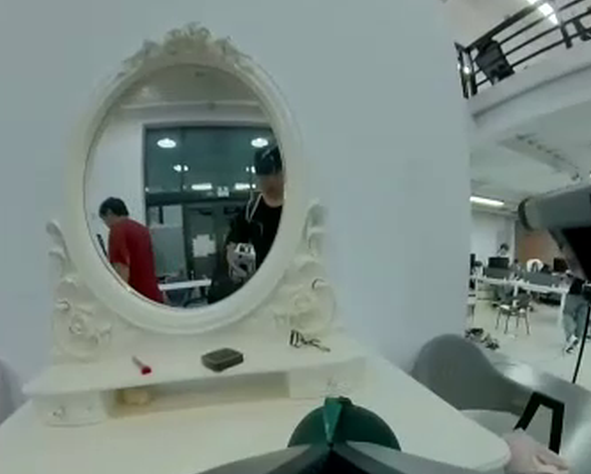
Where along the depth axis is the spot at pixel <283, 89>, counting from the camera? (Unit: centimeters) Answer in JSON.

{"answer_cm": 66.5}

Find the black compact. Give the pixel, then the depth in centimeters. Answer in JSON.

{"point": [222, 359], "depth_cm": 46.7}

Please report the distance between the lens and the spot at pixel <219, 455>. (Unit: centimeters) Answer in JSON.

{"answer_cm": 31.9}

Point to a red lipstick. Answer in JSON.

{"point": [139, 364]}

